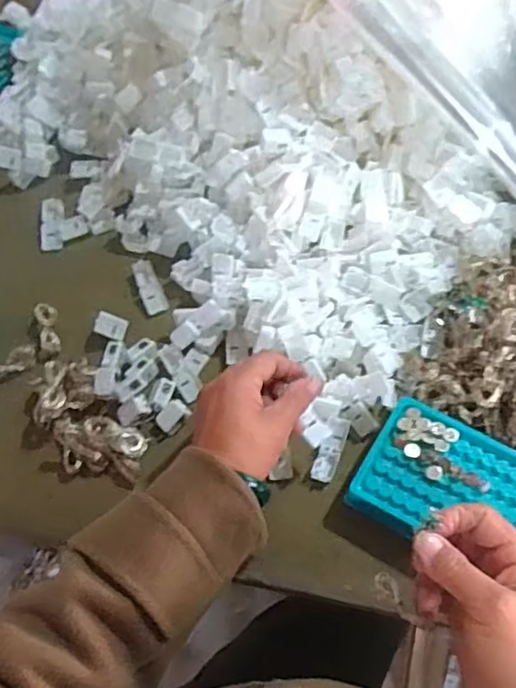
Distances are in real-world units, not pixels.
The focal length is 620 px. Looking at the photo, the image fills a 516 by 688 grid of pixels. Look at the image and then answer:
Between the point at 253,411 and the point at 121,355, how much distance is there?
16.7 centimetres

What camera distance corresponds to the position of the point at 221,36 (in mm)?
613

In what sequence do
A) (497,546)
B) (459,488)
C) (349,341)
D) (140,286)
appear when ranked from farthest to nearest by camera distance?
(140,286) → (349,341) → (459,488) → (497,546)

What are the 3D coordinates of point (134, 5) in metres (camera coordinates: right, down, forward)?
(-0.121, -0.322, 0.667)

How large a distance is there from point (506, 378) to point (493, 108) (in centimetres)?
25.3

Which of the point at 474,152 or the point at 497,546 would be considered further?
the point at 474,152

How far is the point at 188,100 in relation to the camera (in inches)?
23.94

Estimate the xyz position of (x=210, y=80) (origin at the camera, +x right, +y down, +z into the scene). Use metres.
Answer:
(-0.043, -0.231, 0.605)

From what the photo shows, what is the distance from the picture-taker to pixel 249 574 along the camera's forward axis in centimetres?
44.5

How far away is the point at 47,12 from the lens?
724 mm

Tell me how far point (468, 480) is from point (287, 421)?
14.8 centimetres

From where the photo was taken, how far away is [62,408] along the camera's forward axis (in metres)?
0.51

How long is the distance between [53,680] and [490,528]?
10.73 inches

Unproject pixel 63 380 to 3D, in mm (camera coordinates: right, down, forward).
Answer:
(-164, 36, 523)

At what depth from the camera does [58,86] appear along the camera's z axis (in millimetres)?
682

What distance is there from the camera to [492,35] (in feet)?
2.08

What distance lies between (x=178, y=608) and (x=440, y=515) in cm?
17.4

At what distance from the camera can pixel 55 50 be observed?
0.69 metres

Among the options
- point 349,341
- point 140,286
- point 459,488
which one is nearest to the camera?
point 459,488

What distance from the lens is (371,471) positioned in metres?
0.47

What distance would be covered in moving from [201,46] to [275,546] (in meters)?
0.45

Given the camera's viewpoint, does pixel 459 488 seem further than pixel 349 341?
No

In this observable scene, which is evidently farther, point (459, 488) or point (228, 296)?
point (228, 296)
